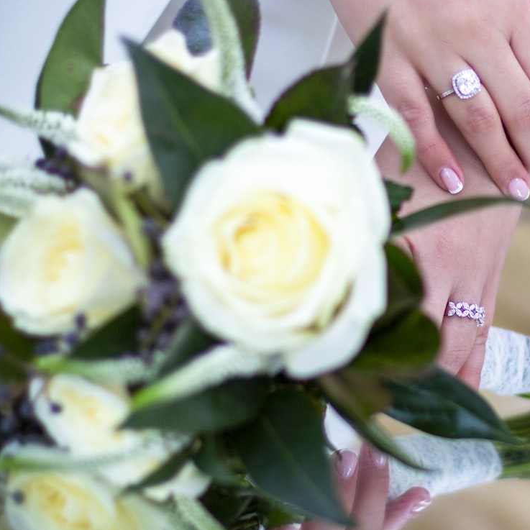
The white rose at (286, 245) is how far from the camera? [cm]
Roughly 37.8 cm from the viewpoint.

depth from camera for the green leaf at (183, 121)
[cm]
40.0 cm, roughly.

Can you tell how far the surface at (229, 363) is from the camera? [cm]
38.3 cm or so.

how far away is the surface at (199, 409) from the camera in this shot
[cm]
It's about 39.9 cm away.

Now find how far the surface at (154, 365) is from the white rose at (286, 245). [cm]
Looks like 6.8 cm.

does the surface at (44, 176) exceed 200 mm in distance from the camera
Yes.

